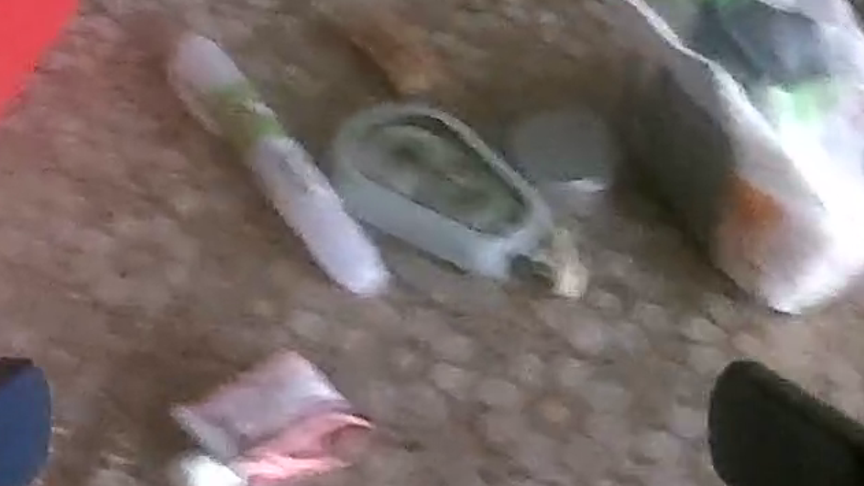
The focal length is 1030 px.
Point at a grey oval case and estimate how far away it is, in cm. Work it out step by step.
Location: (442, 189)
Opposite edges: (335, 138), (552, 238)
Span in the image = √((552 − 335)² + (238 − 138)²) = 239 px
Real span ≈ 8.3 cm
Distance from the camera = focal length × real span ÷ span in the image = 1030 × 8.3 ÷ 239 = 35.8 cm
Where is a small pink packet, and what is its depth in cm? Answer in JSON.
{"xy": [271, 422], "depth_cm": 26.1}
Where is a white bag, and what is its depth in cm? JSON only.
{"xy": [792, 128], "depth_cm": 28.1}
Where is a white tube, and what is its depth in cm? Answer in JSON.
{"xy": [278, 162], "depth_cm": 34.5}
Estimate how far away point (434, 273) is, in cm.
32.8
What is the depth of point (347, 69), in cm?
40.8
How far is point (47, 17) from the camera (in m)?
0.42
